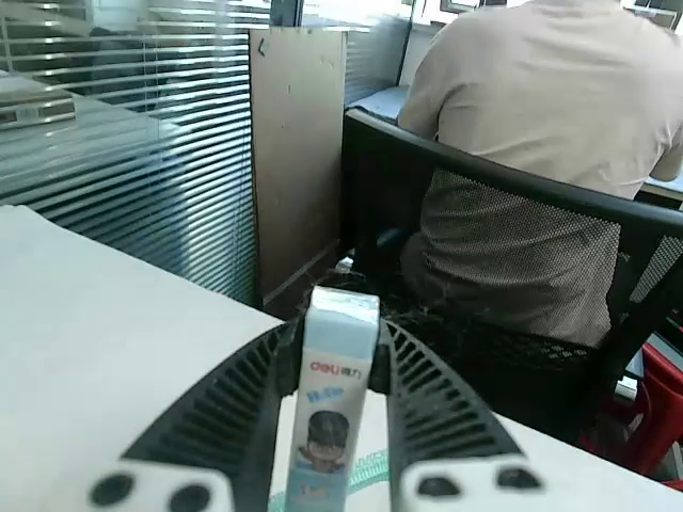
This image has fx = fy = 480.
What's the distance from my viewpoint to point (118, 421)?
It's roughly 406 mm from the lens.
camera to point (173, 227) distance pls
Looks like 1021 mm.
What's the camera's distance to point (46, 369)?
Somewhere near 439 mm.
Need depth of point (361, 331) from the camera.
Its depth is about 130 mm.
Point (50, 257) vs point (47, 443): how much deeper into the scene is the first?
About 196 mm.
